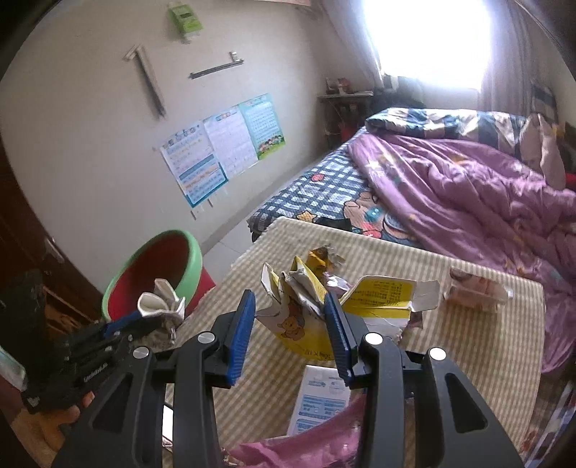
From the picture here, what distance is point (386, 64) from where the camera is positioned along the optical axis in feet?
5.753

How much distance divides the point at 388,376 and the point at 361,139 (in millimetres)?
1594

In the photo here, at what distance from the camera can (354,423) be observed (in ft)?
0.418

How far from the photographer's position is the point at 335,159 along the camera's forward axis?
1.352 metres

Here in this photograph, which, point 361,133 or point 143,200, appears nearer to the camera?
point 143,200

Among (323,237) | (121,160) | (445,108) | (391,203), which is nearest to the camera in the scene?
(323,237)

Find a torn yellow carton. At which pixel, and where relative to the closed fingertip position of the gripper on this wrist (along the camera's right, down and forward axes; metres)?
(309, 331), offset (0.012, 0.018, 0.000)

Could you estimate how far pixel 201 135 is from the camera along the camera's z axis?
1449 mm

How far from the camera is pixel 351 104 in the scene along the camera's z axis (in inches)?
90.88

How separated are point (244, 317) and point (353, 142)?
1580 mm

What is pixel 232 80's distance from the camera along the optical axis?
144.8 cm

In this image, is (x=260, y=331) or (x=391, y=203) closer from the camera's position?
(x=260, y=331)

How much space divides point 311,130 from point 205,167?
4.695 ft

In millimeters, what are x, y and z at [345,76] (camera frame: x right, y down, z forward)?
(723, -2131, 2185)

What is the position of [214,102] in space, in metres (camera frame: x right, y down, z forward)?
(-0.584, -1.105, 1.416)

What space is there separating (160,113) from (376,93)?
6.992 feet

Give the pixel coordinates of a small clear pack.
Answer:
[475, 288]

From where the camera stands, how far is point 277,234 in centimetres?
42.6

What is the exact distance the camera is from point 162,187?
4.441ft
